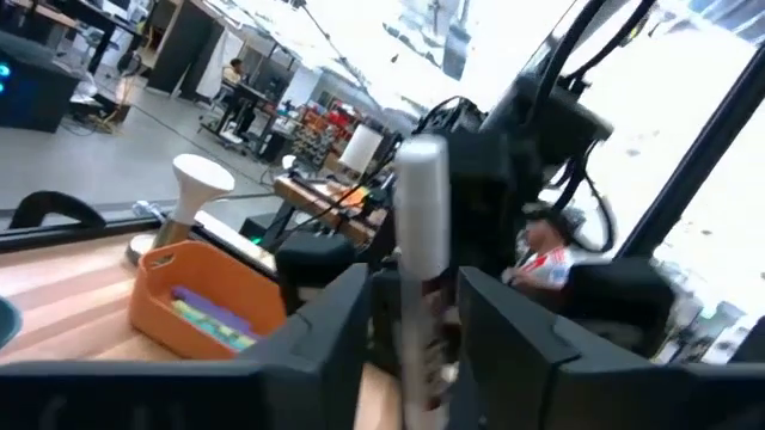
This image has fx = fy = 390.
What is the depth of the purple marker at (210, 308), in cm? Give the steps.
True size ≈ 12.2 cm
Opposite edges: (172, 288), (249, 329)
Size in the image = √((249 - 172)² + (329 - 288)²) = 87 px
Distance from the camera = focal length × true size / size in the image = 390 × 12.2 / 87 = 54.7 cm
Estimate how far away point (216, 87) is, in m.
5.236
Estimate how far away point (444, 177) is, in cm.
8.0
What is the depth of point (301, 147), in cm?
473.3
